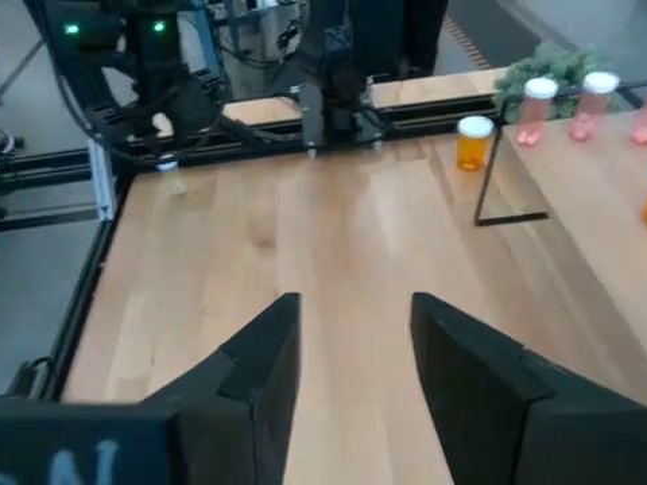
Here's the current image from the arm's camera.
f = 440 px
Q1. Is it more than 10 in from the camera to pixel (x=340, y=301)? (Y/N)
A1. Y.

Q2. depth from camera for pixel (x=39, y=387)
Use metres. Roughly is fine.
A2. 0.45 m.

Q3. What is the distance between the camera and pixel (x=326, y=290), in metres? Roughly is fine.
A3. 0.52 m.

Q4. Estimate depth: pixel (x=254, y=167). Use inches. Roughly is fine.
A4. 28 in.

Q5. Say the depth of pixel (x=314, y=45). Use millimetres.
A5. 587 mm.

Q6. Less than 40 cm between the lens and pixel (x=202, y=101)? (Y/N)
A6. N.

